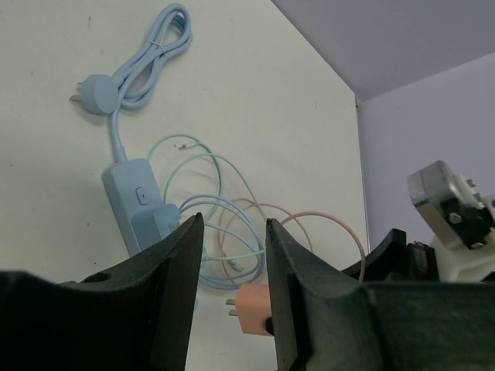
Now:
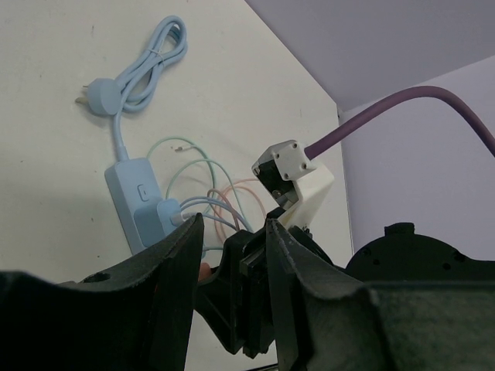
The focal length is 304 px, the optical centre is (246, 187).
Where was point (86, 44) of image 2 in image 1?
[81, 37]
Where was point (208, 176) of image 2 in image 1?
[214, 171]
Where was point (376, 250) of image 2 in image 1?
moved
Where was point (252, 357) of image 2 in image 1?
moved
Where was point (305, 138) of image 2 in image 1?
[319, 131]
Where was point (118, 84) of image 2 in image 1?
[115, 80]
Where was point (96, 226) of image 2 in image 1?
[92, 231]
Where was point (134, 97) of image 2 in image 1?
[133, 93]
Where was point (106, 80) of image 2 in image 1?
[101, 77]
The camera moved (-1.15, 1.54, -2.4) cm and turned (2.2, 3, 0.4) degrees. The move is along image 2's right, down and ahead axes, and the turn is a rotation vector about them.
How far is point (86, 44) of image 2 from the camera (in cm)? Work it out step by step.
In image 1: (81, 37)
Lens distortion: small
With the camera's turn undone = (81, 37) rotated by (-2.2, -3, -0.4) degrees = (62, 48)
Parallax in x = 62 - 86 = -24 px
Pixels from centre = 62 - 246 = -184 px
Depth = (focal length * move right - pixels from centre * move ahead) / parallax = (304 * (-1.15) - (-184) * (-2.4)) / (-24) = (-349.6 - 441.6) / (-24) = -791.2 / (-24) = 33.0 cm
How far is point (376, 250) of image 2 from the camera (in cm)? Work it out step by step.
In image 1: it moved, so can't triangulate
Depth by eye: about 13.6 cm
